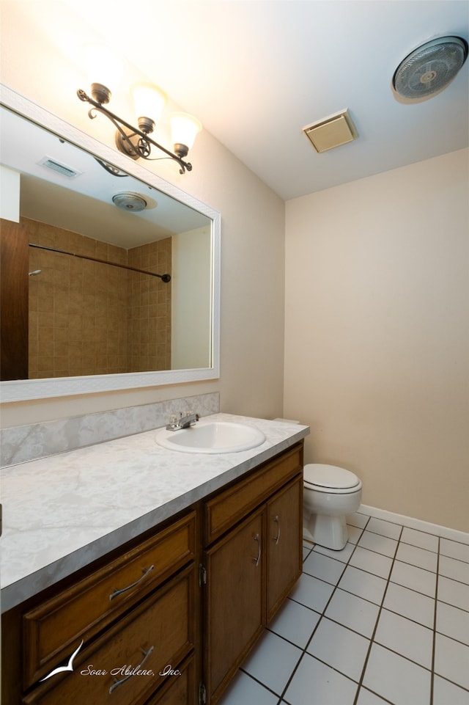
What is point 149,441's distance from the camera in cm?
124

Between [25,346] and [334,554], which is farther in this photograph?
[334,554]

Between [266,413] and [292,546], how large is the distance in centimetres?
101

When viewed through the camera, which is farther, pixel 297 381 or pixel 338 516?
pixel 297 381

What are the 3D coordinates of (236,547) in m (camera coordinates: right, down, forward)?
(0.01, 0.66, 1.03)

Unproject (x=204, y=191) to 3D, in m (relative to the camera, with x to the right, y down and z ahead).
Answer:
(-0.17, -0.91, 1.71)

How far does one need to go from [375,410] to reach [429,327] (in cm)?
67

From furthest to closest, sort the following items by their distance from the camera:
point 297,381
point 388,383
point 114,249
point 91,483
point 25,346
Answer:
point 297,381 > point 388,383 > point 114,249 > point 25,346 > point 91,483

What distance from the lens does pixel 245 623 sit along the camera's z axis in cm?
107

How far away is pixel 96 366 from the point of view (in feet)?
3.92

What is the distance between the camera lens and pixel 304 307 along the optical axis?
8.17 ft

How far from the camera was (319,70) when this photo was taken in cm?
139

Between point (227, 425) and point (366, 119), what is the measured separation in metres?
1.81

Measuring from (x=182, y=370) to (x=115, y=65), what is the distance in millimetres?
1228

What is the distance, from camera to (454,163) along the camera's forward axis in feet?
6.30

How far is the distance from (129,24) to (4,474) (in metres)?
1.68

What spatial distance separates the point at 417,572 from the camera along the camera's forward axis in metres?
1.65

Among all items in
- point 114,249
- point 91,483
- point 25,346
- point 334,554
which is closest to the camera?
point 91,483

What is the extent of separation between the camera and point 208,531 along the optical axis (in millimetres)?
913

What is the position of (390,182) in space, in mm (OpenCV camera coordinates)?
(1093, -1194, 2131)

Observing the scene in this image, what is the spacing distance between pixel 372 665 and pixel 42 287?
1.85 meters

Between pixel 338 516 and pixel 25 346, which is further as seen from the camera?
pixel 338 516

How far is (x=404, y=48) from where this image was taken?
4.17ft
